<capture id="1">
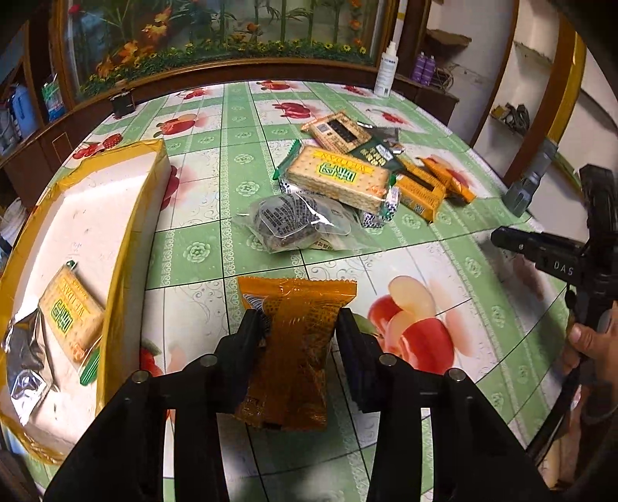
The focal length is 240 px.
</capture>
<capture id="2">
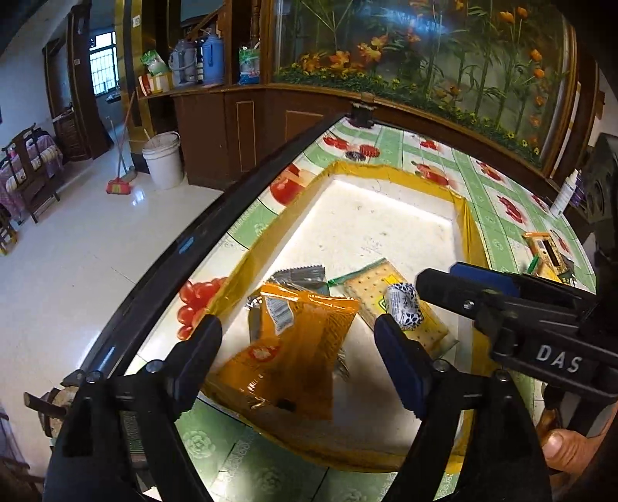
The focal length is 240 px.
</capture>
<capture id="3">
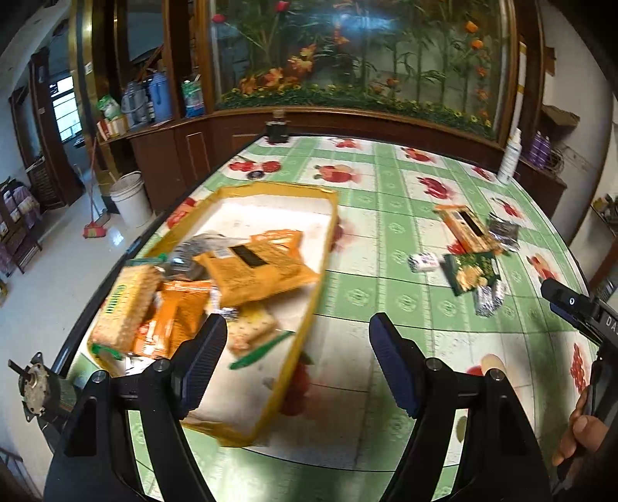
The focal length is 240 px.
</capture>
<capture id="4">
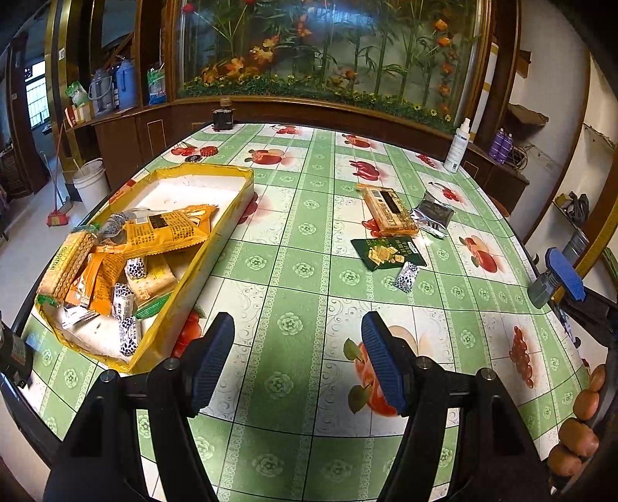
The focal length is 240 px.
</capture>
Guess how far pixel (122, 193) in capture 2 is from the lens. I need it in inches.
62.8
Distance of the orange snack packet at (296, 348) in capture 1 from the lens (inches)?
4.2
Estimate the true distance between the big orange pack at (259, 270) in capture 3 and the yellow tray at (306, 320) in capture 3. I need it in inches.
2.0
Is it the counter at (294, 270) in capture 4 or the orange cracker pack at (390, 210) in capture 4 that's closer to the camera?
counter
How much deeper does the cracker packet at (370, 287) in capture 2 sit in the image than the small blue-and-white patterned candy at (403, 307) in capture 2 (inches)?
1.2
